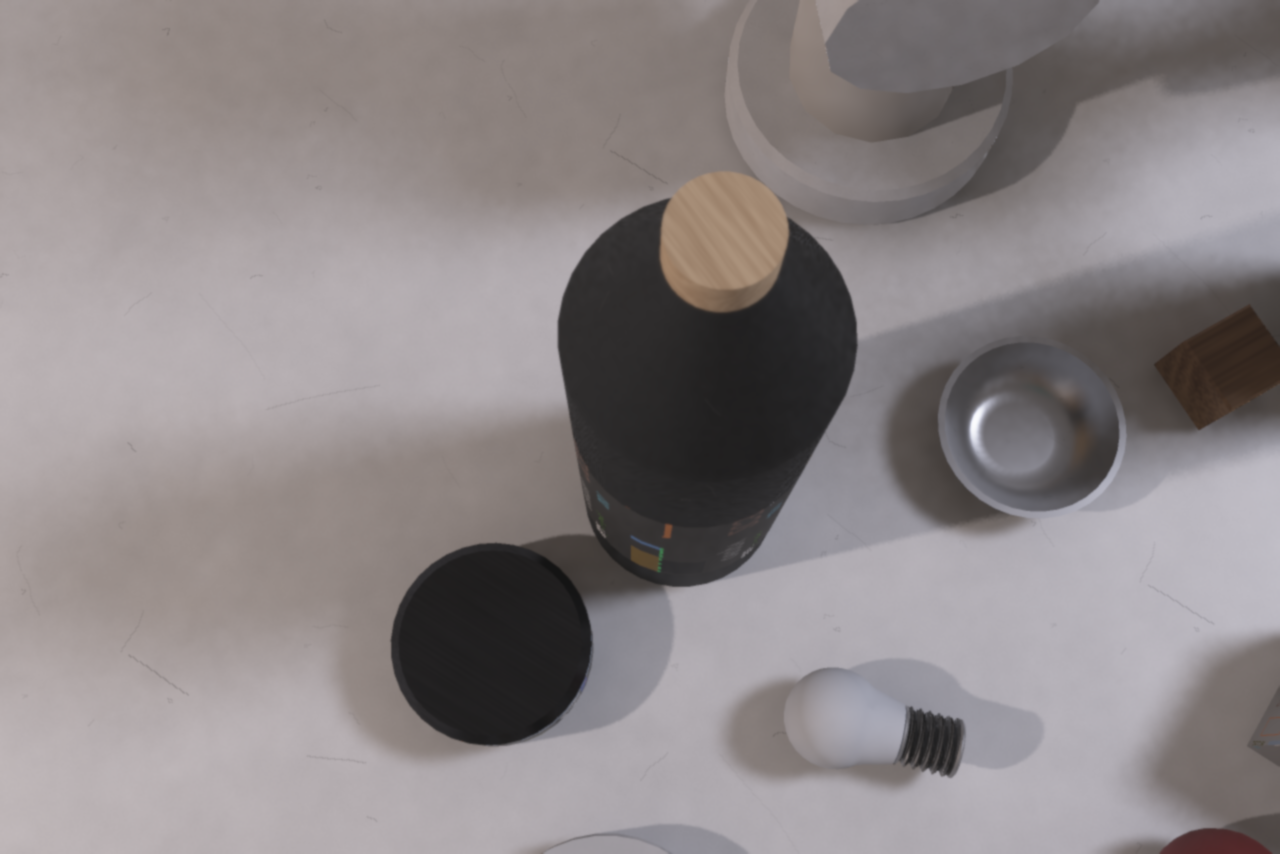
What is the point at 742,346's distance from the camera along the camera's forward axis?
34.9 cm

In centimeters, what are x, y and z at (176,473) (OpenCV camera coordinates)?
(-21.3, 2.1, 62.4)

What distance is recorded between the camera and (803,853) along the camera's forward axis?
0.58 metres

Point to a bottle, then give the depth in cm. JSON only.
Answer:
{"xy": [700, 374], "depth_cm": 35.6}

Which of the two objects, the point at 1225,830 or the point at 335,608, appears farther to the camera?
the point at 335,608

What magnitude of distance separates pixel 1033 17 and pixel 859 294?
17.3 centimetres

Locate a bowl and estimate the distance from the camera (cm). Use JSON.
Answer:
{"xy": [1032, 427], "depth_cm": 62.7}

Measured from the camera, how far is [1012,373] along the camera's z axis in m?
0.63

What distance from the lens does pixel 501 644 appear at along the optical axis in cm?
57.1

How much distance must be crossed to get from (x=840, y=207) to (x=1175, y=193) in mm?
168

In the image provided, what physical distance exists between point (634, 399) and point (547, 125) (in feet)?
1.08

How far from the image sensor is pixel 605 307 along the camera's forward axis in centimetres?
37.1

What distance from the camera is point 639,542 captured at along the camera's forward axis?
519 millimetres

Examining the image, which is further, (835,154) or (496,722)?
(835,154)

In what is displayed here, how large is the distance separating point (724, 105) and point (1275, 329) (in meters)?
0.28

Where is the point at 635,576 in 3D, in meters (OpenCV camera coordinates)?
(-0.002, 0.067, 0.614)

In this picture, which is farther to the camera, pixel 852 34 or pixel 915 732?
pixel 915 732

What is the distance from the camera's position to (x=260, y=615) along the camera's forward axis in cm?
60.9

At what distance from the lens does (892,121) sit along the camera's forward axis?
610 mm
